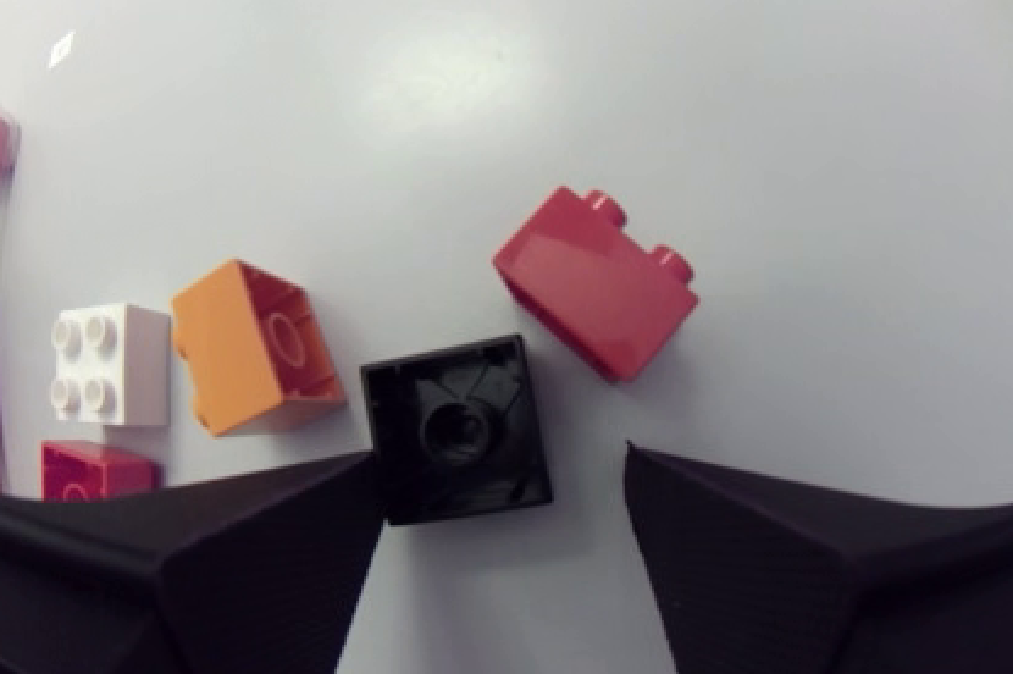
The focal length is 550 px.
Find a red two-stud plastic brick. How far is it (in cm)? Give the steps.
Position in the image: (599, 284)
Endpoints: (530, 217), (667, 339)
Size in pixels = sqrt((667 - 530)**2 + (339 - 217)**2) = 183 px
Actual size ~ 3.1 cm
Depth = focal length * actual size / size in pixels = 550 * 3.1 / 183 = 9.3 cm
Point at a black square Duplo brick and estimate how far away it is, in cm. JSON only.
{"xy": [457, 406], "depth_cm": 9.7}
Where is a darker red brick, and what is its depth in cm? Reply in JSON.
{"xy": [98, 467], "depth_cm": 11.5}
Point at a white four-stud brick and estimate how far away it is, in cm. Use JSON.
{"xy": [111, 367], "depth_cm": 11.5}
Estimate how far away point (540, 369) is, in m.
0.122
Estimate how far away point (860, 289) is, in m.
0.115
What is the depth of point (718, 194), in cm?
12.3
